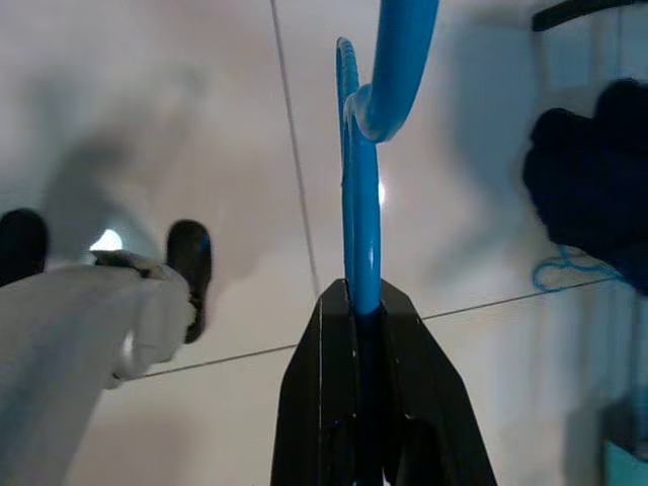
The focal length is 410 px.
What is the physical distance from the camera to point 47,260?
2.023 feet

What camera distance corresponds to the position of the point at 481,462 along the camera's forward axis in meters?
0.060

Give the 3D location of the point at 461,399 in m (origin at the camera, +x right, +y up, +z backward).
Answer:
(0.023, -0.027, -0.067)

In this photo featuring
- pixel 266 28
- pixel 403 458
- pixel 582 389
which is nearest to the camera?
pixel 403 458

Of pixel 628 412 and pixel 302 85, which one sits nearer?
pixel 302 85

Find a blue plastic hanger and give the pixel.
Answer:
(361, 193)

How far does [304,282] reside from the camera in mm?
676

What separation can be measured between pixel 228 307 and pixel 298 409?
0.629m

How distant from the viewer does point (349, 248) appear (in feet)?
0.273

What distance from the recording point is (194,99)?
1.964 feet

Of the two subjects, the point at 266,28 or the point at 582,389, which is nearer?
the point at 266,28

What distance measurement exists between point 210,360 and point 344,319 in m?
0.661

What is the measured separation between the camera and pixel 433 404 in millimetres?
66

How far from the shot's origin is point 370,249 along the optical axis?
8.1 centimetres

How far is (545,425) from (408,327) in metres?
0.949

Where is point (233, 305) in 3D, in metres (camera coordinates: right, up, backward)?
(-0.149, -0.111, -0.670)

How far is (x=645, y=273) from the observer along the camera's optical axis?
2.250 feet

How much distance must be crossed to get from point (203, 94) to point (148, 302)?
40.2 cm
